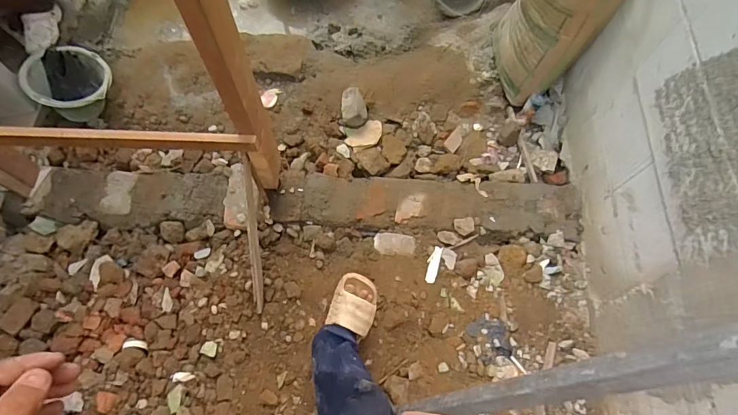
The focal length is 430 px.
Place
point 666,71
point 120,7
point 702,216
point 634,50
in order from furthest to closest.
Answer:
point 120,7, point 634,50, point 666,71, point 702,216

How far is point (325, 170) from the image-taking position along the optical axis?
153.7 centimetres

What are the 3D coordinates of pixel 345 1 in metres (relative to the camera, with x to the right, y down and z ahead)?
(-0.114, -0.998, 2.070)

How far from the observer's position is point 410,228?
1.418m

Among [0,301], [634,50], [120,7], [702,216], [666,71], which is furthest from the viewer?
[120,7]

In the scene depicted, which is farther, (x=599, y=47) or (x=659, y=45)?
(x=599, y=47)

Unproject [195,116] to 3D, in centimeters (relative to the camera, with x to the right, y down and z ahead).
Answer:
(-66.0, -34.5, 162.0)

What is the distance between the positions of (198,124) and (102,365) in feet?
2.862

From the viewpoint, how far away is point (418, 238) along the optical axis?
1.410 m

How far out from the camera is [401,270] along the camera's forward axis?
1.366 m

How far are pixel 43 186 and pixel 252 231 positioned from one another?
2.608 feet

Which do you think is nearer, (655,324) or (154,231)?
(655,324)

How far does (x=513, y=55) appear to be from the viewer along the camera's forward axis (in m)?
1.557

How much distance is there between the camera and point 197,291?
1316 millimetres

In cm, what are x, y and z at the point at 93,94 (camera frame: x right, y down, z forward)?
(-96.9, -39.8, 149.9)

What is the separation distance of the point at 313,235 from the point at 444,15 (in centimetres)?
124.4

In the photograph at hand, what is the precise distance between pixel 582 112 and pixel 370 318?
100.5 centimetres

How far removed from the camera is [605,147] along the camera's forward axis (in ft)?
4.265

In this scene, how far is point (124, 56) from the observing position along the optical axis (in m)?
1.743

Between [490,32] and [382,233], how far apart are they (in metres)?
0.935

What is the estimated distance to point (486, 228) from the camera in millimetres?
1425

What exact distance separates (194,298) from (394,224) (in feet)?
2.196

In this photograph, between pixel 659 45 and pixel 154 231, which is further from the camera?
pixel 154 231
